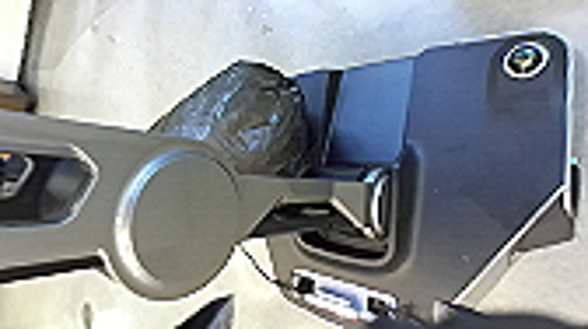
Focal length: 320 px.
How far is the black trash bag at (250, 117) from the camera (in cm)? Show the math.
Physical size ~ 22.5 cm
Edges: (195, 92), (306, 143)
Size in the image = sqrt((306 - 195)**2 + (143 - 92)**2) = 122 px
Depth = focal length * physical size / size in the image = 320 * 22.5 / 122 = 59.0 cm
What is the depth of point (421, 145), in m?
0.555
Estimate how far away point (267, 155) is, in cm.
55.1
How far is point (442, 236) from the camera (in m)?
0.506
